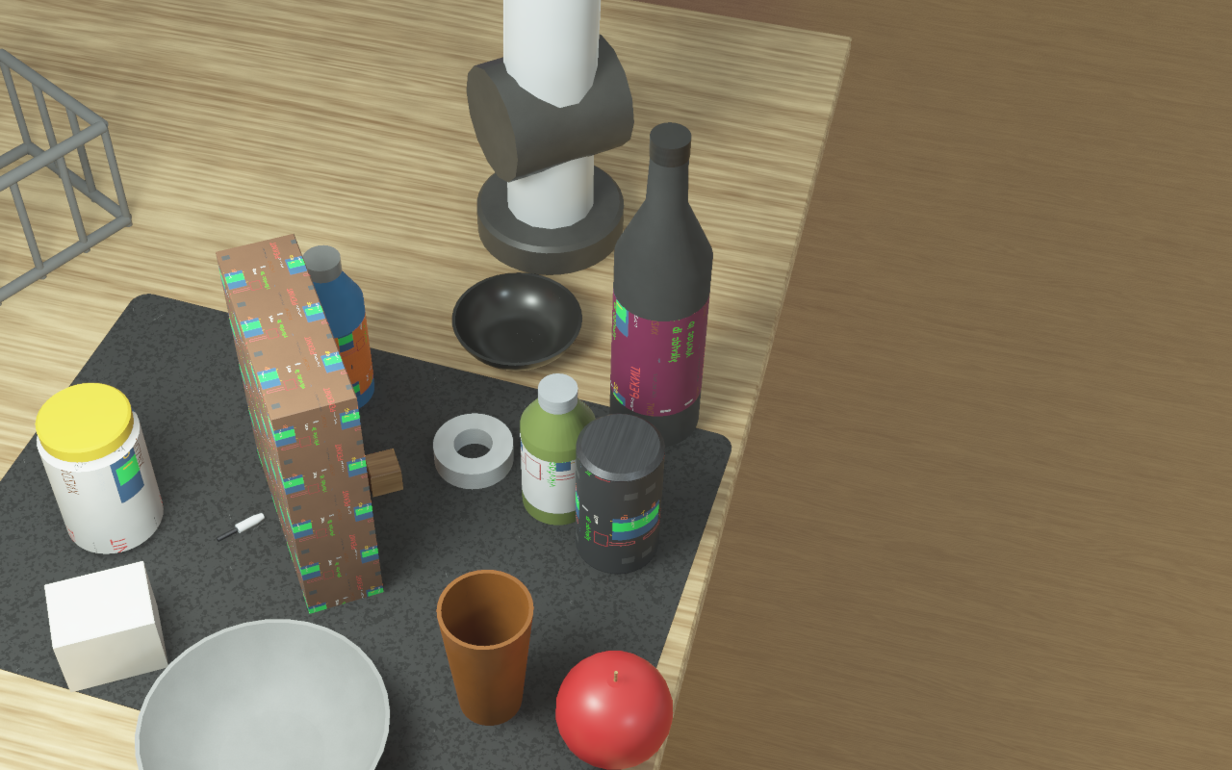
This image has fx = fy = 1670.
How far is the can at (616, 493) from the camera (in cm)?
125.7
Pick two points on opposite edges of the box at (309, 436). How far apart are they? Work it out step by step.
Physical size ~ 28.0 cm
Edges: (268, 240), (344, 602)
Apparent size = sqrt((344 - 268)**2 + (602 - 240)**2) = 370 px
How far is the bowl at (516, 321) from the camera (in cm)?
145.0
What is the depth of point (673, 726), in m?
1.966
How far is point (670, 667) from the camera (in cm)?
124.8
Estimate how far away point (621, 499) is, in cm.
122.9
